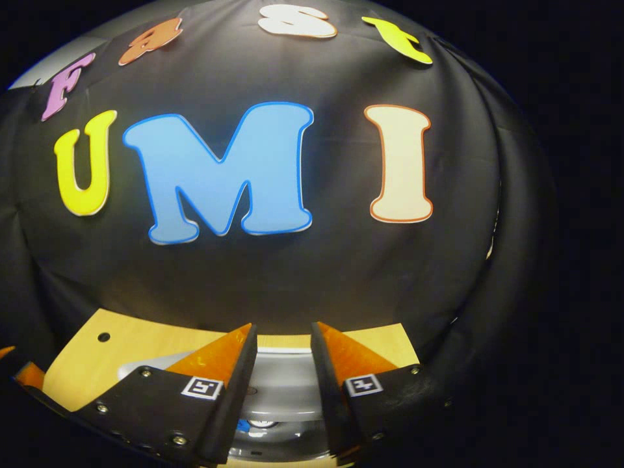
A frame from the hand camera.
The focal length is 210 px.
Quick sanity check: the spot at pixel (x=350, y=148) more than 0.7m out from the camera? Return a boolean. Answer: False
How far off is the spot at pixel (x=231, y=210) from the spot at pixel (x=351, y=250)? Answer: Approximately 0.261m.
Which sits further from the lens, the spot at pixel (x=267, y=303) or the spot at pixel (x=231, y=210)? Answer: The spot at pixel (x=267, y=303).
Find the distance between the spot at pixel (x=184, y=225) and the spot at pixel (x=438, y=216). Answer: Approximately 0.566m.
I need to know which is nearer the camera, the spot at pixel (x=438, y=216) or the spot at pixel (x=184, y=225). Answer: The spot at pixel (x=184, y=225).
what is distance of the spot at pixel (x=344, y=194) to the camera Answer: Approximately 0.385m.
